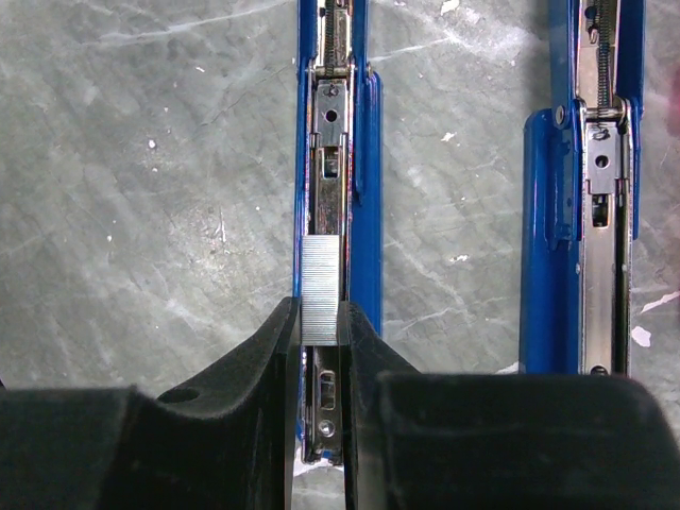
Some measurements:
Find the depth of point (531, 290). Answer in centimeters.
It's 17.0 cm away.
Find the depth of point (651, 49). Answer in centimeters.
It's 16.5 cm away.
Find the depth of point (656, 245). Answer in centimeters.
It's 17.0 cm away.
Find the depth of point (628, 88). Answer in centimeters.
It's 14.5 cm away.
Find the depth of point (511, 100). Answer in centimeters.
It's 17.3 cm away.
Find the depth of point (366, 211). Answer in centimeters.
It's 17.7 cm away.
